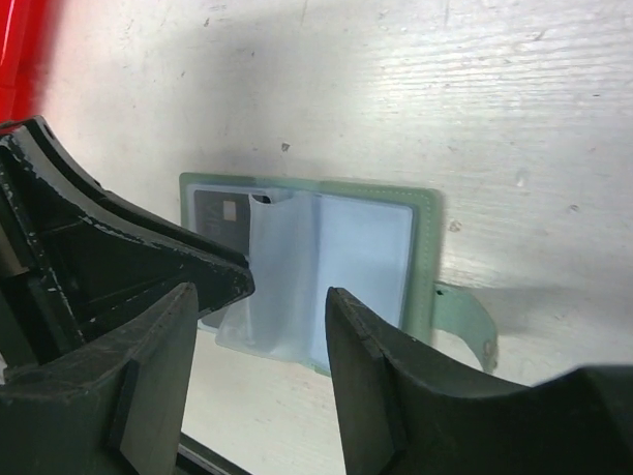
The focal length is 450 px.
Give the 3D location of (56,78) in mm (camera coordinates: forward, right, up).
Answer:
(332, -205, 126)

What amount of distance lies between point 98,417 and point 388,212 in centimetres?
16.9

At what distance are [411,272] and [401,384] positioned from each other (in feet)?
0.466

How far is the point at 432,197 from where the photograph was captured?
202 millimetres

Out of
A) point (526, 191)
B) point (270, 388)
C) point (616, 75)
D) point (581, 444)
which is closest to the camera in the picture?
point (581, 444)

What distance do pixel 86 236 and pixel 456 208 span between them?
0.496 feet

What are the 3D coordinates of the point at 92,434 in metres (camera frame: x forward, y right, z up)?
(0.056, -0.030, -0.026)

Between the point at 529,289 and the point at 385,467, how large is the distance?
5.39 inches

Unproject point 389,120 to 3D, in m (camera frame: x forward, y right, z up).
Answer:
(0.206, 0.032, 0.052)

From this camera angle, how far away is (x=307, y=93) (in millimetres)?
224

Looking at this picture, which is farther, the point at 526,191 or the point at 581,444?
the point at 526,191

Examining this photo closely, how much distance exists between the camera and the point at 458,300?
0.205 metres

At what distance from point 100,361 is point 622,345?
0.183 m

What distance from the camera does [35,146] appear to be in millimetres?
151

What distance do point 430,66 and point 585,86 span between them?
0.184 ft

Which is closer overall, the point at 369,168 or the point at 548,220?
the point at 548,220

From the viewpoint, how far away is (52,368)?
2.89 inches

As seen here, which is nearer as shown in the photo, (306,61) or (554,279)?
(554,279)

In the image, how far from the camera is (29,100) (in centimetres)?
35.7

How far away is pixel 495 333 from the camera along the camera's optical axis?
201mm

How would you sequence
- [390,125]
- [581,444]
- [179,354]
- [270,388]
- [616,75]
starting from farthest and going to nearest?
[270,388] > [390,125] > [616,75] > [179,354] > [581,444]

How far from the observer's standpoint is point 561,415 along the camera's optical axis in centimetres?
3.9

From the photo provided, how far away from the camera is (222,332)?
0.271 metres
